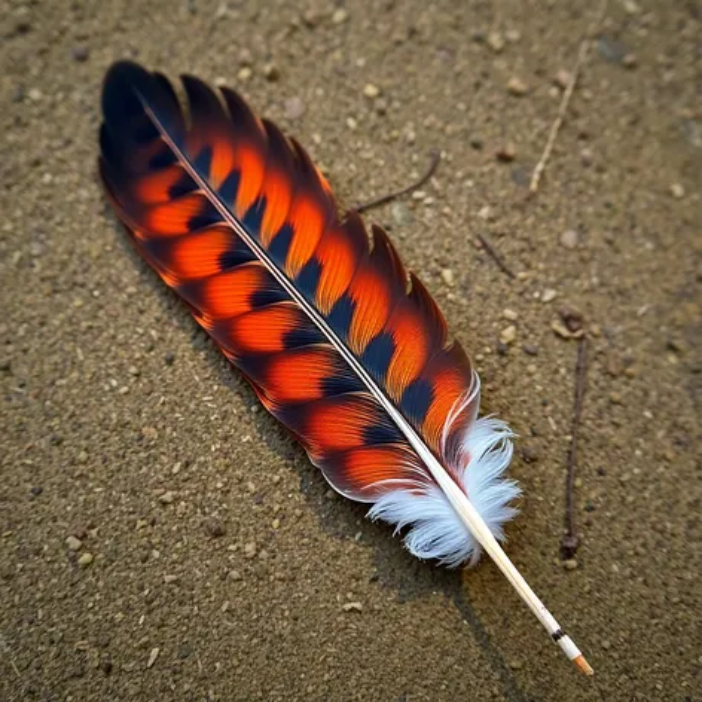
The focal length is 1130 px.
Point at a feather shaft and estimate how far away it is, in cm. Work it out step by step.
Location: (314, 317)
Edges: (113, 67), (591, 670)
Size in pixels = sqrt((591 - 113)**2 + (670 - 67)**2) = 769 px
Physical size ~ 15.2 cm
Depth = focal length * physical size / size in pixels = 1130 * 15.2 / 769 = 22.3 cm
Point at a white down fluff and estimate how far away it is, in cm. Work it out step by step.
Location: (439, 510)
Edges: (409, 551), (513, 435)
Size in pixels = sqrt((513 - 409)**2 + (551 - 435)**2) = 156 px
Physical size ~ 2.9 cm
Depth = focal length * physical size / size in pixels = 1130 * 2.9 / 156 = 21.0 cm
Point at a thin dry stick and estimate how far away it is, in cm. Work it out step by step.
Location: (573, 452)
Edges: (567, 556), (583, 336)
Size in pixels = sqrt((583 - 567)**2 + (556 - 336)**2) = 221 px
Physical size ~ 4.3 cm
Depth = focal length * physical size / size in pixels = 1130 * 4.3 / 221 = 22.0 cm
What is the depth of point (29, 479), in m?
0.222
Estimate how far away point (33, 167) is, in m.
0.246
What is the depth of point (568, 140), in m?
0.254
